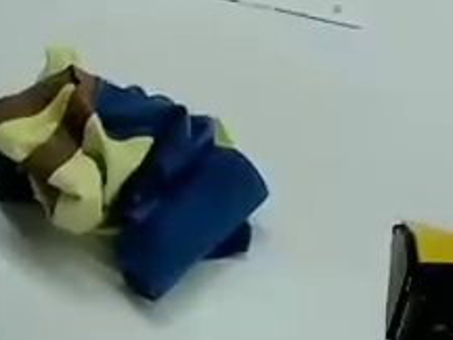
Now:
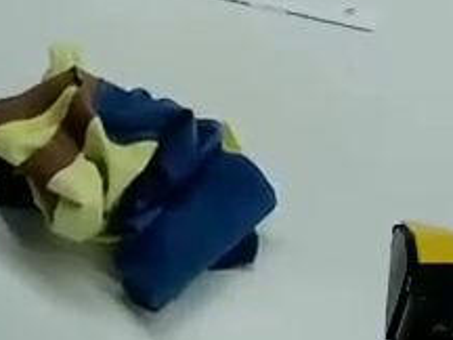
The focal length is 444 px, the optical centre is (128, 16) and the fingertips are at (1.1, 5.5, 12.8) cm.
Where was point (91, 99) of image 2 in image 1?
[89, 97]
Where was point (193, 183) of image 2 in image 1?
[188, 177]
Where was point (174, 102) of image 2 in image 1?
[167, 99]
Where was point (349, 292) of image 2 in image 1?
[343, 281]
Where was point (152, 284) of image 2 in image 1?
[150, 274]
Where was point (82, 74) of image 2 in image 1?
[80, 72]
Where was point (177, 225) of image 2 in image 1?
[173, 217]
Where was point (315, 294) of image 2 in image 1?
[308, 283]
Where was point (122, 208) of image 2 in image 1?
[121, 201]
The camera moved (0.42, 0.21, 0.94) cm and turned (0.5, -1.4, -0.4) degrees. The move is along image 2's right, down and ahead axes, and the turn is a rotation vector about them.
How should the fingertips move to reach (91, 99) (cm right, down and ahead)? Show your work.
In image 1: (89, 97)
Lens distortion: small
Corrected for the turn = (89, 97) rotated by (-0.5, 1.4, 0.4) degrees = (99, 101)
Shift in x = 99 − 91 = 8 px, too small to triangulate
Depth by eye ≈ 28.0 cm
Right of the camera = (x − centre x) × depth ÷ focal length = (91 − 128) × 28.0 ÷ 444 = -2.3 cm
Down from the camera = (y − centre y) × depth ÷ focal length = (99 − 16) × 28.0 ÷ 444 = 5.2 cm
Offset = (right, down, depth) − fingertips = (-2.3, 5.2, 28.0) − (1.1, 5.5, 12.8) = (-3.4, -0.3, 15.2) cm
Between the fingers? no
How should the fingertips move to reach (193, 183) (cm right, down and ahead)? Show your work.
In image 1: (188, 177)
Lens distortion: too large to triangulate
Depth by eye ≈ 25.3 cm
Right of the camera ≈ 3.9 cm
Down from the camera ≈ 10.1 cm
Offset = (right, down, depth) − fingertips = (3.9, 10.1, 25.3) − (1.1, 5.5, 12.8) = (2.8, 4.6, 12.5) cm
Between the fingers? no
